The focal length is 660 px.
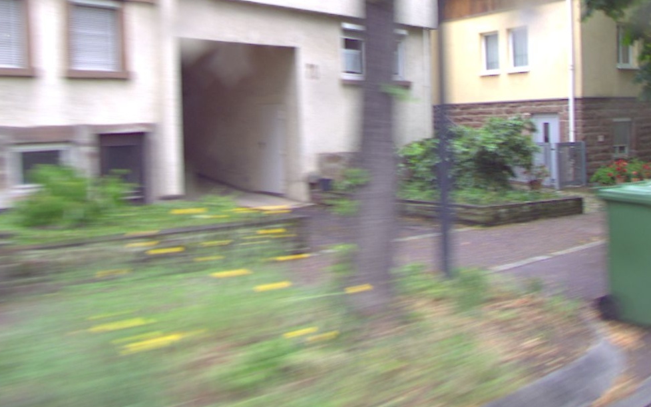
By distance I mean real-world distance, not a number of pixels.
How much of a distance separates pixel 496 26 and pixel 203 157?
1076cm

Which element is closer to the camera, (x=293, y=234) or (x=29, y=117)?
(x=293, y=234)

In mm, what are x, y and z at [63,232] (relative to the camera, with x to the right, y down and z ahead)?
(-2587, 279, 6349)

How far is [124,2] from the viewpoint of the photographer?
10123 mm

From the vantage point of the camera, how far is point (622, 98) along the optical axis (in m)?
20.8

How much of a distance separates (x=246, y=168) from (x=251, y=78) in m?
2.01

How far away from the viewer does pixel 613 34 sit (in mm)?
20301

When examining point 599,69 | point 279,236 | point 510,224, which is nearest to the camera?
point 279,236

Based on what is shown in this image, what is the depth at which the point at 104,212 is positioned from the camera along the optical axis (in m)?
8.37

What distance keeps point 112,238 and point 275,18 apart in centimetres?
756

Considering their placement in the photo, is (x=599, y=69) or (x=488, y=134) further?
(x=599, y=69)

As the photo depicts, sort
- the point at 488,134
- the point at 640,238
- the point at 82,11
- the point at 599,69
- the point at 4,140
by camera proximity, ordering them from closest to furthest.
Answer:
the point at 640,238 → the point at 4,140 → the point at 82,11 → the point at 488,134 → the point at 599,69

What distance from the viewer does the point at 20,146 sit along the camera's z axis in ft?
30.1

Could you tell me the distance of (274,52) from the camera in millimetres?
14055

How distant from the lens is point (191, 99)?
56.3 feet

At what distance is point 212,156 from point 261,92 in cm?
275

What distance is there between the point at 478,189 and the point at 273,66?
5.02m

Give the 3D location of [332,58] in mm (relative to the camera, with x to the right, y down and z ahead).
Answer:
(140, -3000, 14153)

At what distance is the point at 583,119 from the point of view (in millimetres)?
19693

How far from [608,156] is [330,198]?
11.0 m

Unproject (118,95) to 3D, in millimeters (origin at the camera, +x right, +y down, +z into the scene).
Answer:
(-3323, -1652, 10226)

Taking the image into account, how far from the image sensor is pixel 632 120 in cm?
2155

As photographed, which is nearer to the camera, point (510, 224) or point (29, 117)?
point (29, 117)
